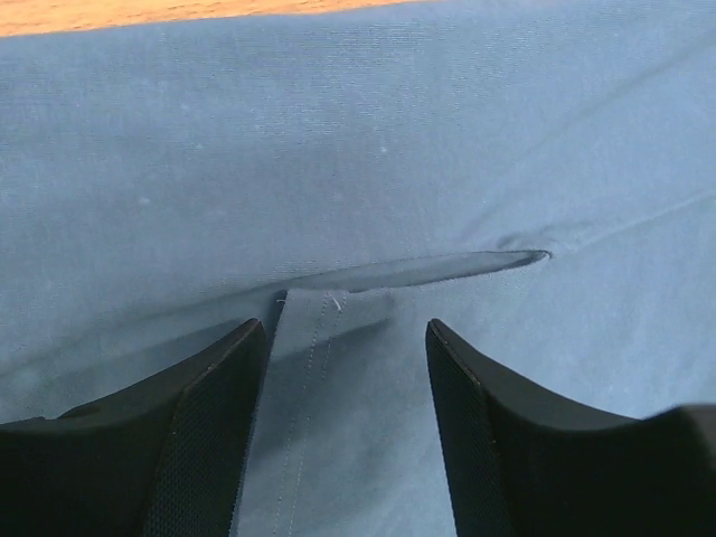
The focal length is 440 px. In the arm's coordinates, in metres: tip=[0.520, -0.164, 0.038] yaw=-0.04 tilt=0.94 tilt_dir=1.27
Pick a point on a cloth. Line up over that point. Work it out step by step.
Cloth: pixel (351, 178)
Spot straight below the gripper: (329, 317)
Gap right in the image: about 0.010 m
Gap up in the image: about 0.054 m
Image right, in the arm's axes = (cos(yaw), sin(yaw)) = (cos(-0.04), sin(-0.04)) = (0.999, -0.040)
Image up, in the arm's axes = (-sin(yaw), cos(yaw)) = (0.040, 0.999)
Move = gap right * image right + gap up * image up = 0.010 * (0.999, -0.040) + 0.054 * (0.040, 0.999) = (0.012, 0.054) m
Target = tip + move = (0.520, -0.164) + (0.012, 0.054) = (0.532, -0.110) m
Distance to move = sqrt(0.012^2 + 0.054^2) = 0.055 m
Lined up before moving (within 0.02 m)? 0.055 >= 0.02, so no
